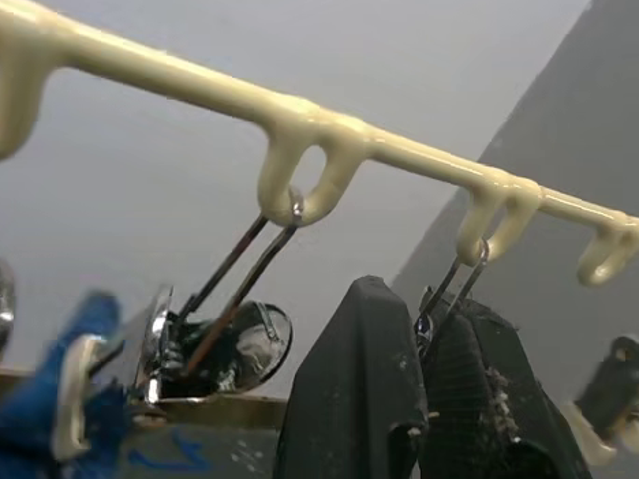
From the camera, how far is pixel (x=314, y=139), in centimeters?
8.6
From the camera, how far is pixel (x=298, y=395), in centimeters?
7.4
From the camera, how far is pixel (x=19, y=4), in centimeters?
7.0
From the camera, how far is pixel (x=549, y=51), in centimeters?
84.5
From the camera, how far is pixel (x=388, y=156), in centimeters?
9.4
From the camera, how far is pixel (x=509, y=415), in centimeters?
6.5
